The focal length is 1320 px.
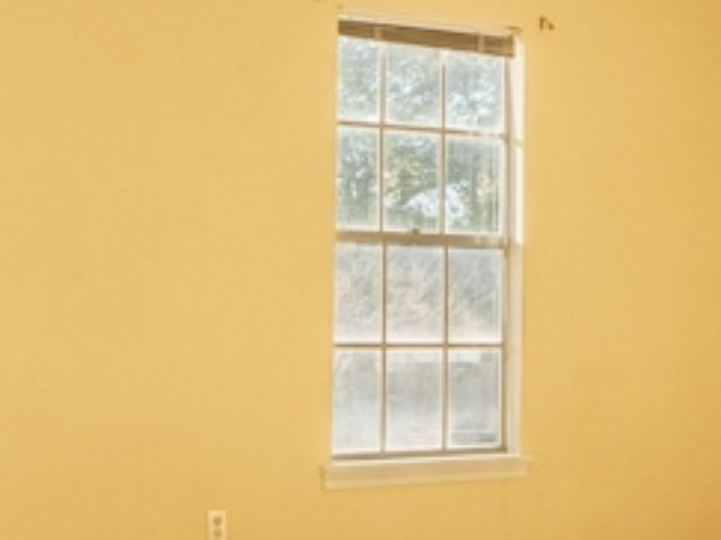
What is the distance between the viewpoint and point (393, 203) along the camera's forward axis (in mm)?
4773

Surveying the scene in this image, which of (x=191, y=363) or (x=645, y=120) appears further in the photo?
(x=645, y=120)

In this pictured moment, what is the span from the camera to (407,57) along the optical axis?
4.83 meters

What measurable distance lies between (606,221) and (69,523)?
2.39 meters

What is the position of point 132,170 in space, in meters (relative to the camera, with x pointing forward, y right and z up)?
(4.21, -0.73, 0.31)

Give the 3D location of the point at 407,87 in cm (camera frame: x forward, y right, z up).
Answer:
(482, 17, 66)

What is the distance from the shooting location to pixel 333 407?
181 inches

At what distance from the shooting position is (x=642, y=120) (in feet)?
17.4

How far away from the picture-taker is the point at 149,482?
13.8 ft

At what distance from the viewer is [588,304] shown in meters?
5.15

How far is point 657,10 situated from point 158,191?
7.44ft

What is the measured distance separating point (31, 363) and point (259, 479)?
0.88 metres

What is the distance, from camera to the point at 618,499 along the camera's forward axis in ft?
17.0

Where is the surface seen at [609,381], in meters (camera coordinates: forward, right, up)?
(5.19, 0.97, -0.44)

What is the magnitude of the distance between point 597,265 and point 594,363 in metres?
0.38

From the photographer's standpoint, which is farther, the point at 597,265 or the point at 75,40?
the point at 597,265

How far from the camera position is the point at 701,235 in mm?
5452

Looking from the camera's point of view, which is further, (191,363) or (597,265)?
(597,265)

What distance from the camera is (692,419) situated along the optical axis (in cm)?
540

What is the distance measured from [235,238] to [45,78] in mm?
803

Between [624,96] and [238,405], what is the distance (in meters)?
2.04
